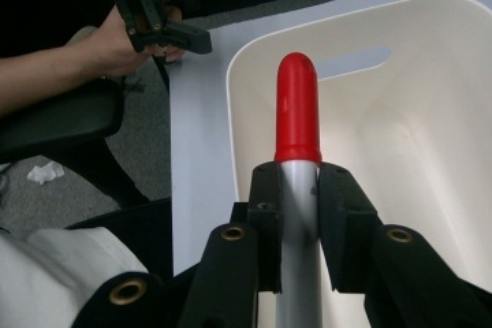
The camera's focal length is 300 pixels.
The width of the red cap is 0.7 in.
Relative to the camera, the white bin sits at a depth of 11.0 in.
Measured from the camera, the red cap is 4.7 in away.
